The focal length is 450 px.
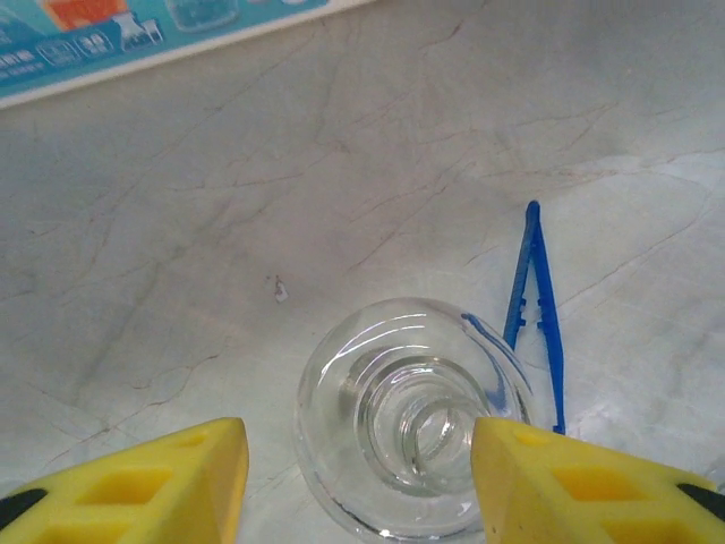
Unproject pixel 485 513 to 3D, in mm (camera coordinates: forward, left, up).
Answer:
(85, -25, -47)

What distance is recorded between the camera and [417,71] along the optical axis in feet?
0.716

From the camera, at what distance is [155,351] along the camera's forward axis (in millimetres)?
184

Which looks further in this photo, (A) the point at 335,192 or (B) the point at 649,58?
(B) the point at 649,58

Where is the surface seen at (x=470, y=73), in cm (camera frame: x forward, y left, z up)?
(22.0, -5.7, 10.0)

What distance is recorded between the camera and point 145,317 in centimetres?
18.7

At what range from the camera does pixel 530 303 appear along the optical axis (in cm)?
19.7

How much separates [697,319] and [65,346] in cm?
27.8

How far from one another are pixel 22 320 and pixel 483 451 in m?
0.191

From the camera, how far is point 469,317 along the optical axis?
0.194m

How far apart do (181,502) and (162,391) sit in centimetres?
13.3

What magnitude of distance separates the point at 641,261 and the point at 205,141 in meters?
0.210

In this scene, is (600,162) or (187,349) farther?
(600,162)

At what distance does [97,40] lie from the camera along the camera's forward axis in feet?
0.572

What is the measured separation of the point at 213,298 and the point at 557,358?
0.151 meters

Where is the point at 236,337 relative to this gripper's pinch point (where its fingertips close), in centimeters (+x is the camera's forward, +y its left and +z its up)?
(9.5, 5.1, 0.8)

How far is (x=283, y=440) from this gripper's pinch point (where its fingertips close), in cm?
9.8

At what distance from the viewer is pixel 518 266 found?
0.201m

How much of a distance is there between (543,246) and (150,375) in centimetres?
18.0

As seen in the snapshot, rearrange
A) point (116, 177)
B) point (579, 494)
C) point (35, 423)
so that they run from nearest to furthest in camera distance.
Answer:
point (579, 494) < point (35, 423) < point (116, 177)

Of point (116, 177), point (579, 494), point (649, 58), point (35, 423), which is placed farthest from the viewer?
point (649, 58)

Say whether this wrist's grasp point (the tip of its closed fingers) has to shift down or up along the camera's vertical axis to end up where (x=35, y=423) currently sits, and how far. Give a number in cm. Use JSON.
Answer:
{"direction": "down", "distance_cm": 2.5}

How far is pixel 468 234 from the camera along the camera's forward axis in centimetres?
20.3

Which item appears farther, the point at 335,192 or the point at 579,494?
the point at 335,192

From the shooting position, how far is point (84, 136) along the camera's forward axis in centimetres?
20.1

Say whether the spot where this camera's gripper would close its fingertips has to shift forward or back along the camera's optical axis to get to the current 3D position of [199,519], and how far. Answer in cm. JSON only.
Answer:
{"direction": "back", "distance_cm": 2.5}

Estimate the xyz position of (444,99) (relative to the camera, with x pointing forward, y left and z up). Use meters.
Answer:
(0.216, -0.043, 0.085)
